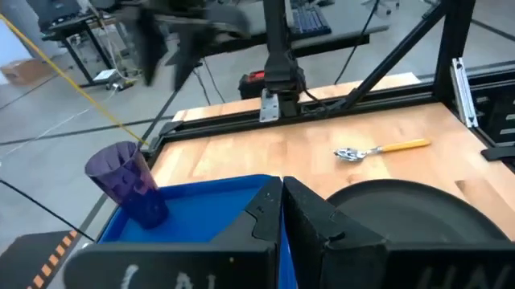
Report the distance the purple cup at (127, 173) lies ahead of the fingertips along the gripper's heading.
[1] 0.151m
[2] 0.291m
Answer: 2
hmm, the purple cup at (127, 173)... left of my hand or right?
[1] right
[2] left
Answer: 2
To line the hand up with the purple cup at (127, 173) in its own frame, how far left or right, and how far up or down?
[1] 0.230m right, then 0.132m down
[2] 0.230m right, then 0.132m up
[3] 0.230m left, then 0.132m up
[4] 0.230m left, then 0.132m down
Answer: 4
